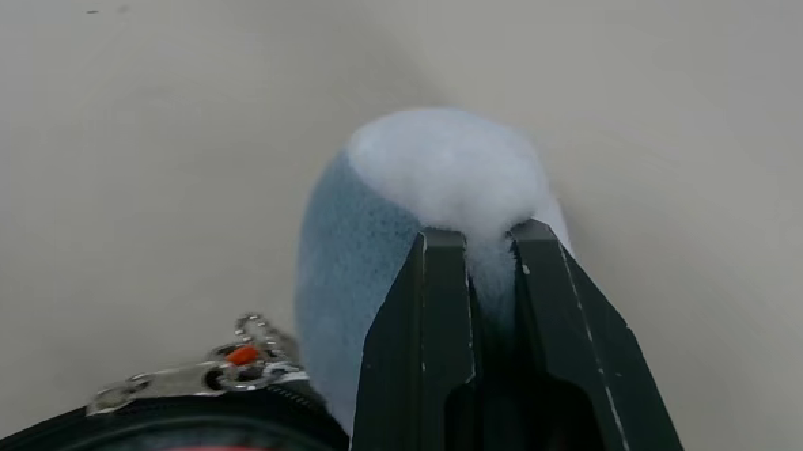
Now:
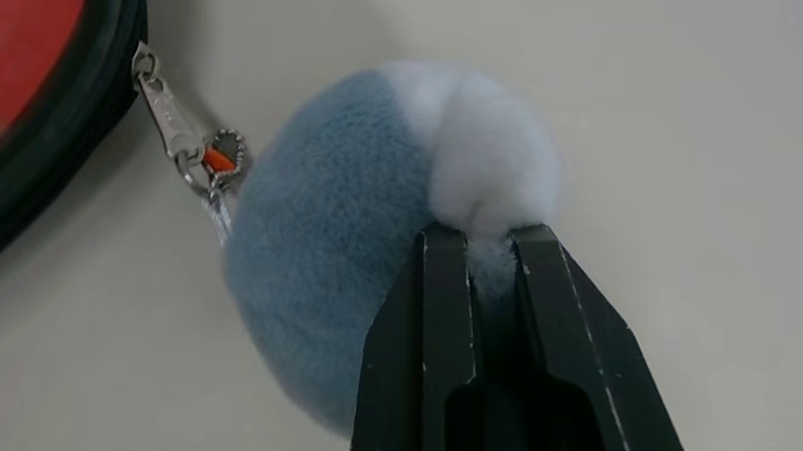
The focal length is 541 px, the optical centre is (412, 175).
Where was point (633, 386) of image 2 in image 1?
on the gripper
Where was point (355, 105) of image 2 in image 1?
moved
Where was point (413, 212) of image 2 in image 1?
moved
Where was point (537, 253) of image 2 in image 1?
on the gripper
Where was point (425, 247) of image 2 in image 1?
on the gripper
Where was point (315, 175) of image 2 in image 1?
moved
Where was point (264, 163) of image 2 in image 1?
moved
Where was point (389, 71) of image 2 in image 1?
moved
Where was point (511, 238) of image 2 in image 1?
on the gripper
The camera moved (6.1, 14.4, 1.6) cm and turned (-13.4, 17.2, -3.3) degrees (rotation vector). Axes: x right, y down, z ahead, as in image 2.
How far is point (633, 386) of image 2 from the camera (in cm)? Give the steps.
In image 1: it moves with the camera, so can't triangulate
Depth ≈ 6.1 cm
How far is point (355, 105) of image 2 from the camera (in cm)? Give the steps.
In image 1: it moved, so can't triangulate
Depth ≈ 10.1 cm
